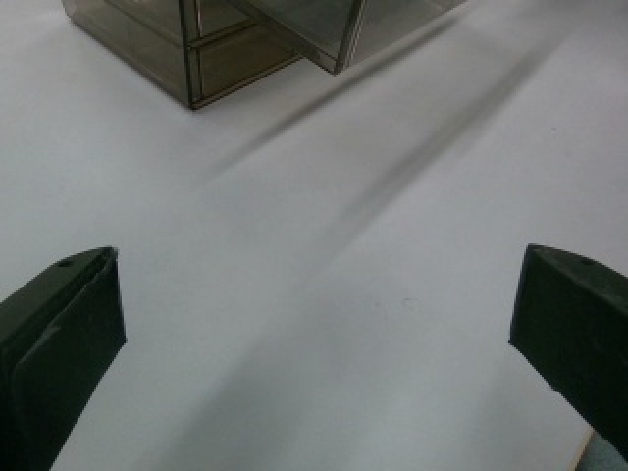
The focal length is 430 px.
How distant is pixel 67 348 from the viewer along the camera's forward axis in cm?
6.6

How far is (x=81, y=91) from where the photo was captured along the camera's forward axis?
8.90 inches

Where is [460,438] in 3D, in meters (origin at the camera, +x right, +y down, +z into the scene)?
(0.048, 0.068, 0.146)

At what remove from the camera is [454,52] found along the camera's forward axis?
0.299 metres

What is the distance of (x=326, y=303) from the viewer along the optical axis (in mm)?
169

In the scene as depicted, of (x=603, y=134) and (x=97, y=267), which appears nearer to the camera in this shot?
(x=97, y=267)

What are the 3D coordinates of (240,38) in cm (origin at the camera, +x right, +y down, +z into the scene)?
(-3.9, -10.4, 22.1)

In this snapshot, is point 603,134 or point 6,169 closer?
point 6,169

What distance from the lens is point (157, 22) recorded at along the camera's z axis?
0.201m

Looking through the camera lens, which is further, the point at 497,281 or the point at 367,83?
the point at 367,83

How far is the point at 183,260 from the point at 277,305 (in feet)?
0.142

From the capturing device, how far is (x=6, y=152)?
192mm

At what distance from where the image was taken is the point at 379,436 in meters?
0.142

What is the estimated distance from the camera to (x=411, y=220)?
0.663 feet

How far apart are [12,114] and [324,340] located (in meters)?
0.197

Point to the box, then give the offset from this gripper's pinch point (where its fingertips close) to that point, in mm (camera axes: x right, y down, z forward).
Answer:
[193, 50], offset (-58, -98, 88)

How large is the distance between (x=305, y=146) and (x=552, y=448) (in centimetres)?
16.2

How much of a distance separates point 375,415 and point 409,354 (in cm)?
2.7
